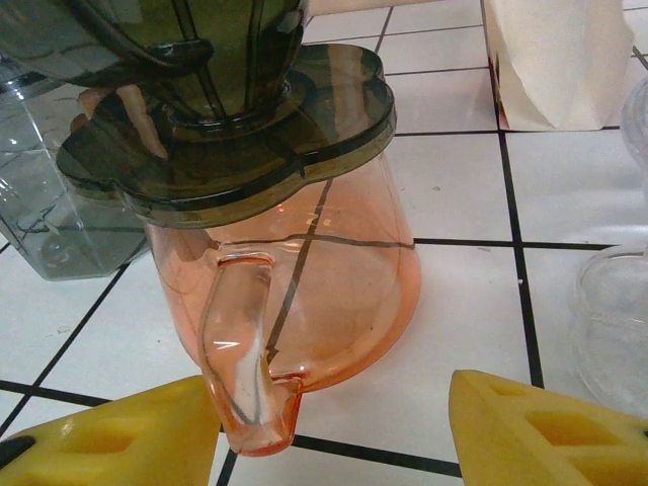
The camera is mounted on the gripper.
does the orange carafe at x=344, y=284 fall within 20 centimeters of gripper tips
=> Yes
